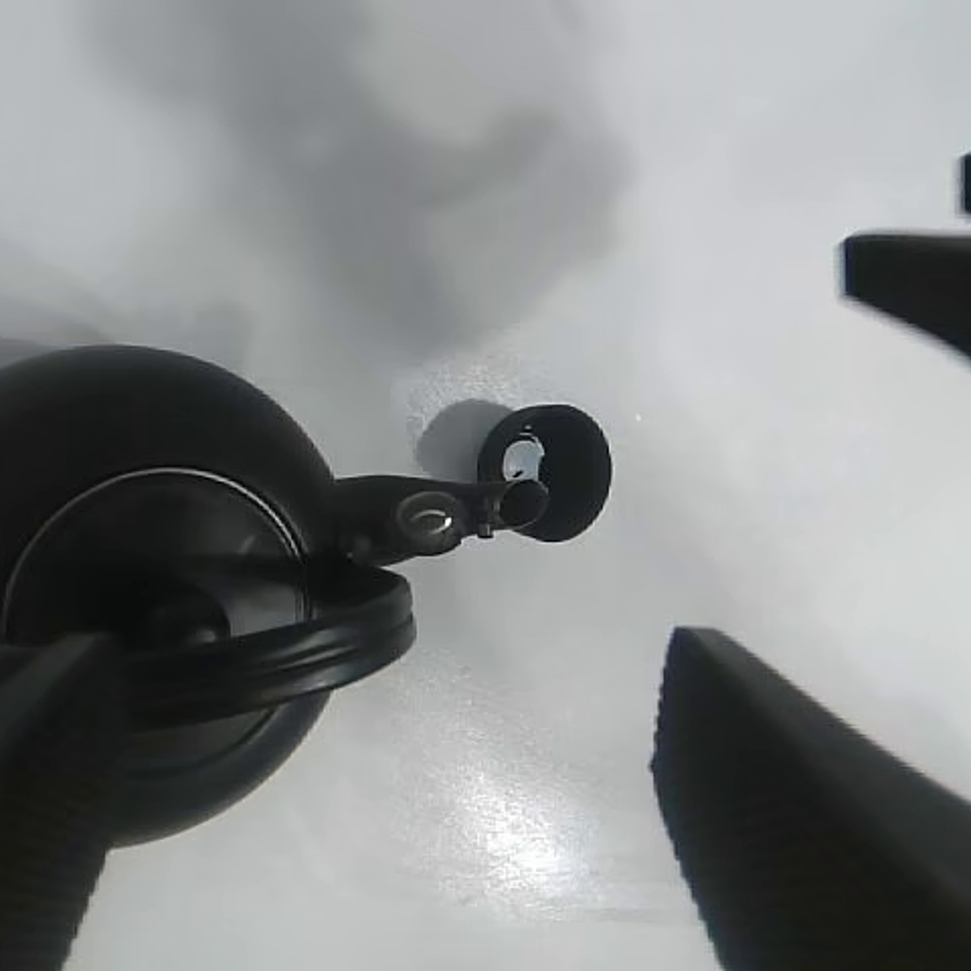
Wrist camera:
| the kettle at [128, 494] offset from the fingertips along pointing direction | 0.11 metres |
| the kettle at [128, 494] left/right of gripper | Left |
